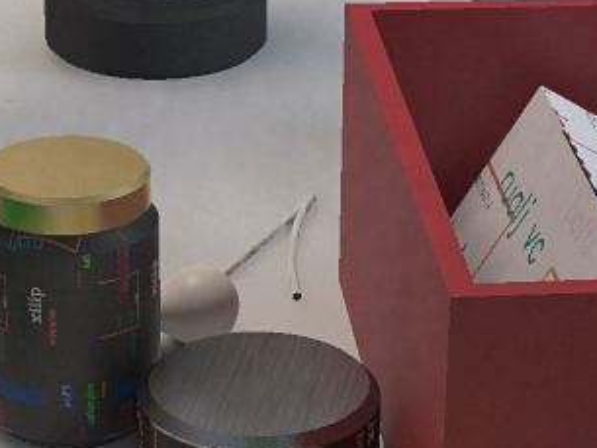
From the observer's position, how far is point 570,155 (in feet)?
2.958

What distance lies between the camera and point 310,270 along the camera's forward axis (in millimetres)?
1024

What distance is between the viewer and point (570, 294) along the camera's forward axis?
73.5 cm

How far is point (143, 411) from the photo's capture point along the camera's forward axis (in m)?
0.849

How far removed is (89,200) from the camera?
0.845 meters

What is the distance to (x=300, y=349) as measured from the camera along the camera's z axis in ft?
2.901
